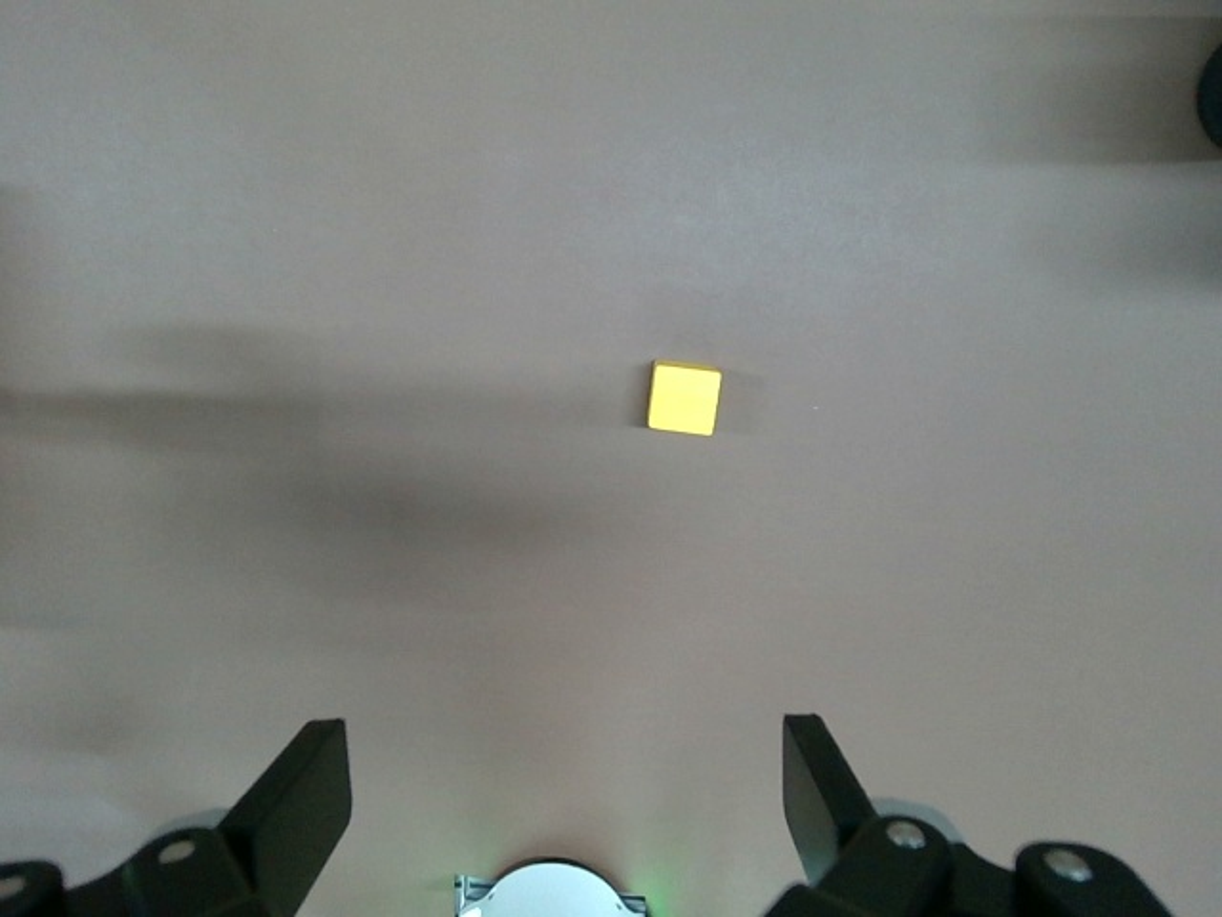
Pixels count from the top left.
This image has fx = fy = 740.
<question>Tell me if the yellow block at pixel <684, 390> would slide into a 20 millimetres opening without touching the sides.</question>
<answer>nope</answer>
